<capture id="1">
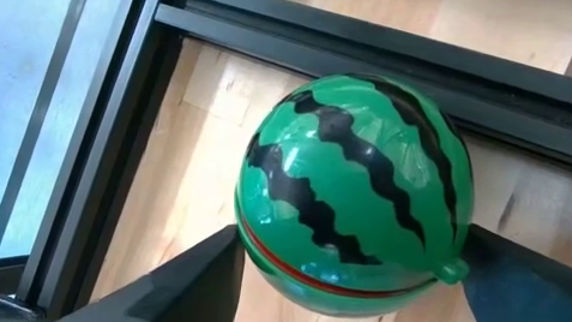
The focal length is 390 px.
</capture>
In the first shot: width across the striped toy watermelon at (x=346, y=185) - 2.2 inches
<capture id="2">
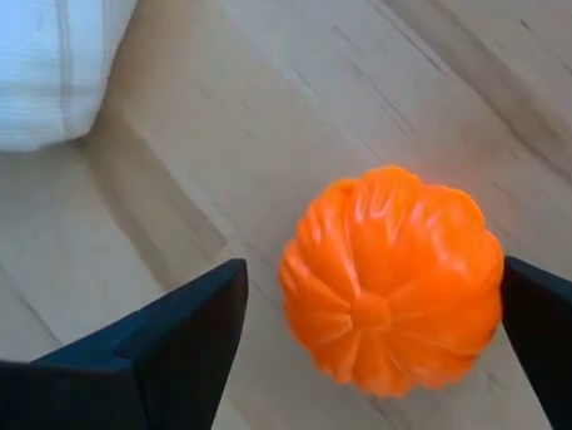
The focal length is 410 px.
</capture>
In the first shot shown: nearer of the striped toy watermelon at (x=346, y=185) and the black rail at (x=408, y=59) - the striped toy watermelon
